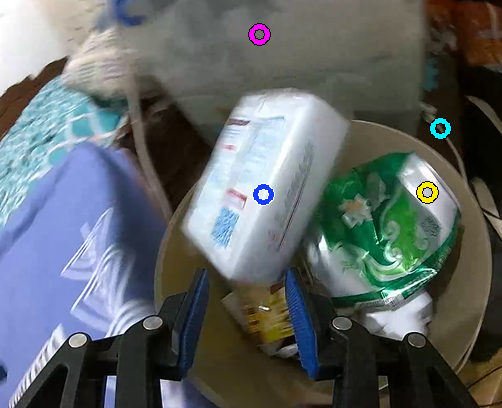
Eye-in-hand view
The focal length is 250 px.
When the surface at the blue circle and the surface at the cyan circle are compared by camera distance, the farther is the surface at the cyan circle.
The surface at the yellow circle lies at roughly 10.1 centimeters from the camera.
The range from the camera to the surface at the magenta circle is 20.2 centimeters.
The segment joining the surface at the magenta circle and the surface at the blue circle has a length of 18.1 centimeters.
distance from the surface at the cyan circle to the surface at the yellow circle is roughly 41.1 centimeters
